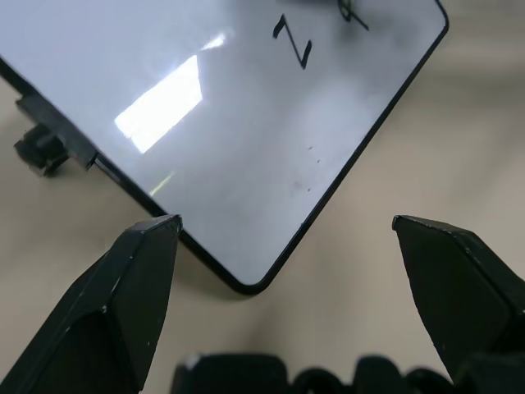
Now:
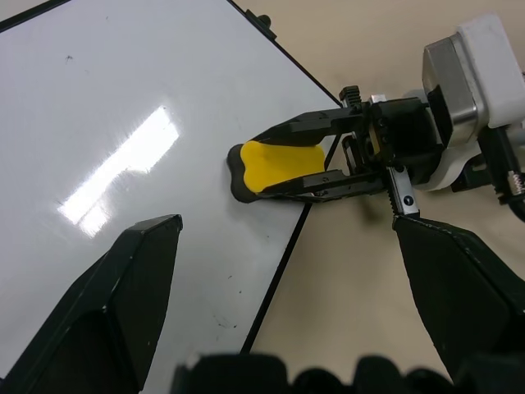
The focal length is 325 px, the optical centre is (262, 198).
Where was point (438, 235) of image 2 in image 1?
on the gripper
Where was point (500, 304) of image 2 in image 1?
on the gripper
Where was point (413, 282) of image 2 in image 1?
on the gripper
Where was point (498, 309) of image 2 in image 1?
on the gripper
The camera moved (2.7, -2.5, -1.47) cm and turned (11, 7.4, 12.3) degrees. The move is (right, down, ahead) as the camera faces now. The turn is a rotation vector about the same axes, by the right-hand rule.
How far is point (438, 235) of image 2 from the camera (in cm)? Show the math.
In image 1: it moves with the camera, so can't triangulate
Estimated depth: about 8.0 cm
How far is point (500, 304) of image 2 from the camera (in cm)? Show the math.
In image 1: it moves with the camera, so can't triangulate
Estimated depth: about 6.0 cm
